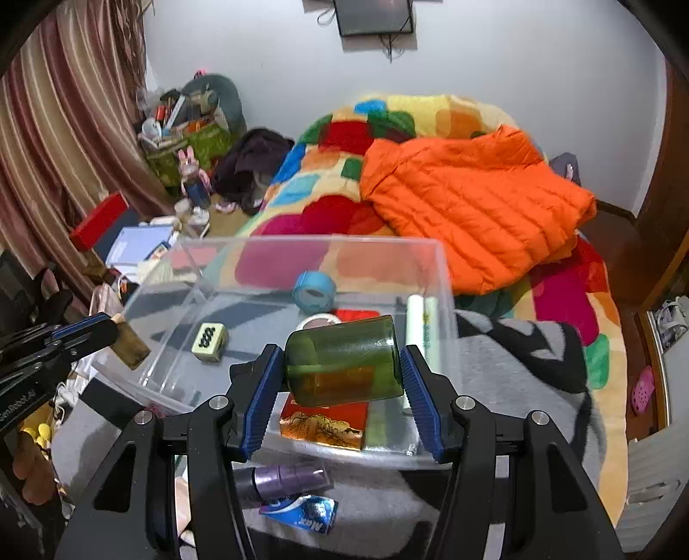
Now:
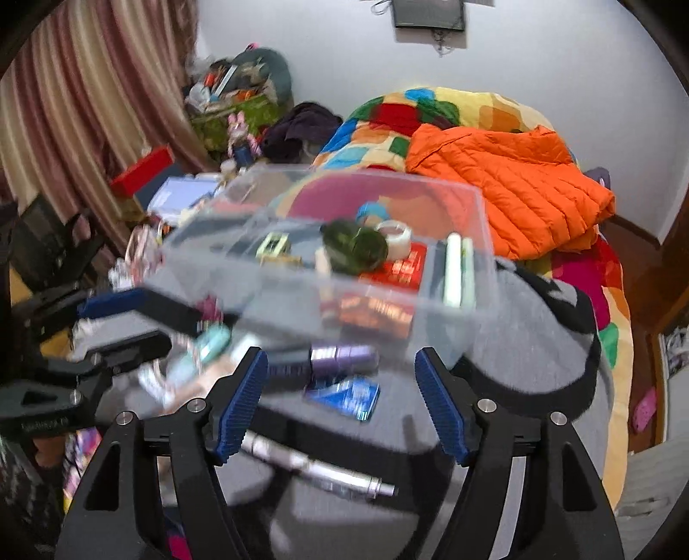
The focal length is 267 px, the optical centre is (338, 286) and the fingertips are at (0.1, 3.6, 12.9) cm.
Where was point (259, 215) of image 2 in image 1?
[196, 291]
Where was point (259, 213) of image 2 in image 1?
[197, 289]
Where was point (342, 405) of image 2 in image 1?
[299, 522]
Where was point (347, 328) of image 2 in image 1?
[292, 445]
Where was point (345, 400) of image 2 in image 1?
[301, 517]
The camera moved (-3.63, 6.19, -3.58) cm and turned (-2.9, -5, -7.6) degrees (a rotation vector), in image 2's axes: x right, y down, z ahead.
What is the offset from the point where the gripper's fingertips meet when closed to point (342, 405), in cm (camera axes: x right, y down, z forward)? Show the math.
Same point in image 1: (299, 522)
Lens distortion: too large to triangulate
Depth by eye: about 16.4 cm
Right of the camera: about 0.3 cm
Down from the camera: about 7.9 cm
From the fingertips = (right, down, depth) - fingertips = (0.3, 7.9, 16.4) - (0.1, 3.6, 12.9) = (0.2, 4.3, 3.5) cm
Is that point where the fingertips would close? no
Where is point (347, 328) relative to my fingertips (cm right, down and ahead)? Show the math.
Same point in image 1: (292, 445)
Lens distortion: too large to triangulate
Depth by eye: about 18.2 cm
Right of the camera = (x - centre x) * depth / focal length = (347 - 338) * 18.2 / 267 = 0.6 cm
Down from the camera = (y - centre y) * depth / focal length = (328 - 286) * 18.2 / 267 = 2.9 cm
From the fingertips = (right, down, depth) - fingertips = (0.6, 2.9, 18.2) - (0.1, 3.6, 12.9) = (0.5, -0.7, 5.3) cm
Is that point where the fingertips would close? no
